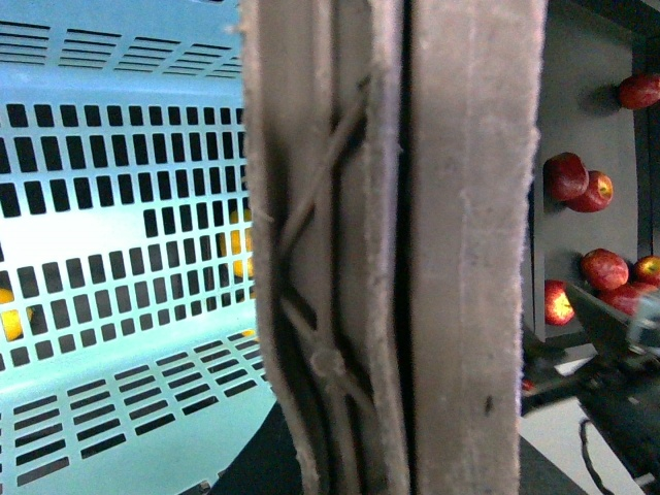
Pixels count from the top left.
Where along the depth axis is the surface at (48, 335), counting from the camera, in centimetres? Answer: 29.0 cm
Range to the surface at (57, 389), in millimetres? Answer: 292 mm
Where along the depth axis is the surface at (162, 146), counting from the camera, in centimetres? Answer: 30.6 cm
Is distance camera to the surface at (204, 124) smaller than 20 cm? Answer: no
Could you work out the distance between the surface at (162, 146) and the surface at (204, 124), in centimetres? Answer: 3.7 cm
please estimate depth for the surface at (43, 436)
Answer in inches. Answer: 10.0 in
